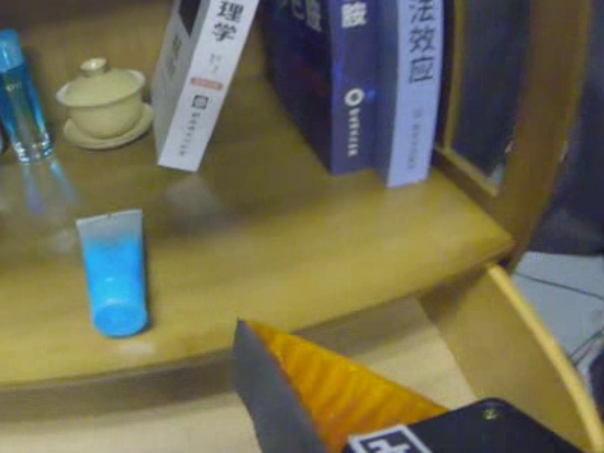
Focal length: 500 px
Looking through the camera, pixel <492, 218> is about 33 cm away.
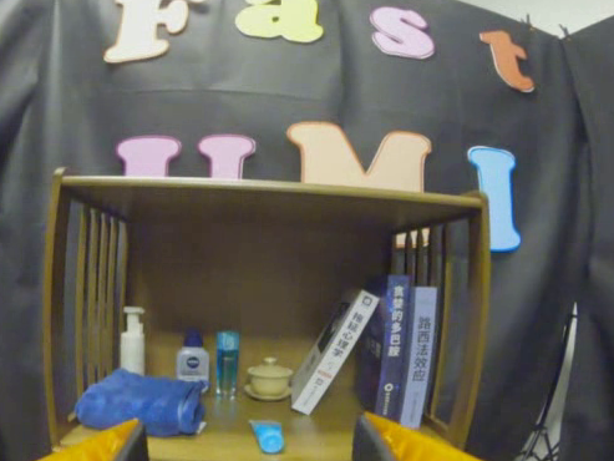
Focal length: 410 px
Looking through the camera, the white pump bottle near <133, 342> is about 63 cm away.
